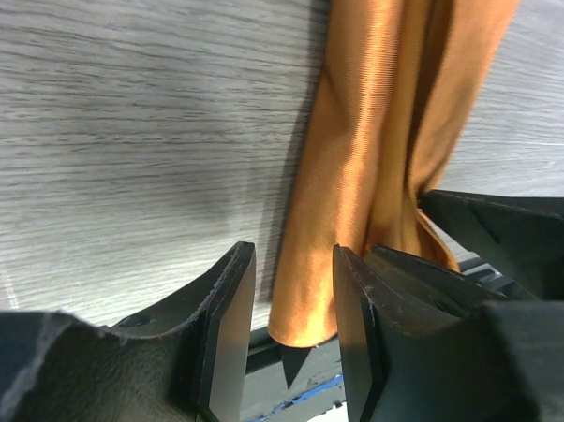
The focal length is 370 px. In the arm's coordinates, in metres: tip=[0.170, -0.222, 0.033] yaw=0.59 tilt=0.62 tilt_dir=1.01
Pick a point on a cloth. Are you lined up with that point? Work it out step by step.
Cloth: pixel (413, 43)
Spot straight below the gripper: (263, 220)
Error right in the picture ~ 0.056 m
Error up in the picture ~ 0.072 m
Picture right, in the arm's axes = (cos(yaw), sin(yaw)) = (cos(0.59), sin(0.59)) = (0.831, 0.556)
Picture up, in the arm's axes = (-sin(yaw), cos(yaw)) = (-0.556, 0.831)
Move = error right * picture right + error up * picture up = 0.056 * (0.831, 0.556) + 0.072 * (-0.556, 0.831) = (0.007, 0.091) m
Goal = tip + move = (0.170, -0.222) + (0.007, 0.091) = (0.177, -0.131) m
Length of the move = sqrt(0.007**2 + 0.091**2) = 0.091 m
Lined up (within 0.02 m)? 0.091 >= 0.02, so no
